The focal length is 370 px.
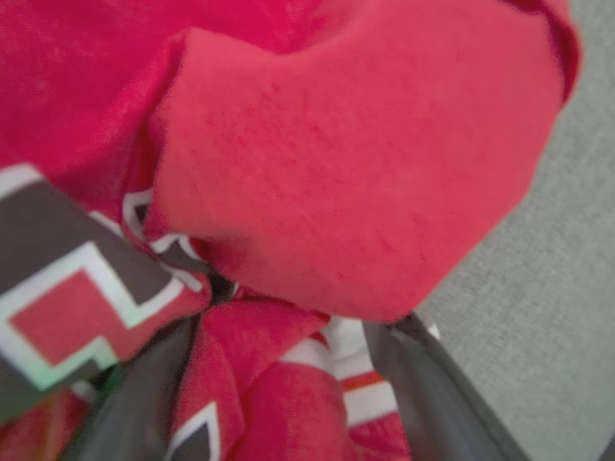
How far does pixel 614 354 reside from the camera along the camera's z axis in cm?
13.3

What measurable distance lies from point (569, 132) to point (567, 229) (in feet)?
0.096

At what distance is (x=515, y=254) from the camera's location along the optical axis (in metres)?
0.115

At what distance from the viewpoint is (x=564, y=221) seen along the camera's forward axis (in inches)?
4.59

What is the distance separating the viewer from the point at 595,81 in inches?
4.41

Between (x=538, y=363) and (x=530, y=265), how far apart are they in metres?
0.033

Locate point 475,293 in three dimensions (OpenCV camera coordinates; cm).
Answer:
(5.0, 1.9, 11.4)

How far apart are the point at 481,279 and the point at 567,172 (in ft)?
0.137

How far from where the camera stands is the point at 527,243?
0.378ft

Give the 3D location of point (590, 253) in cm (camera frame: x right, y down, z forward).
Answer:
(8.9, 0.7, 12.1)

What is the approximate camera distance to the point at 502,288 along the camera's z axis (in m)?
0.115

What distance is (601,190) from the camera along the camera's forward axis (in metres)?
0.118

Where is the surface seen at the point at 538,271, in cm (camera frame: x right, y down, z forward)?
(7.1, 1.3, 11.7)

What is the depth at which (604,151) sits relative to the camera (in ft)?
0.381

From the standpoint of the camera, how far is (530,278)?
0.384 feet
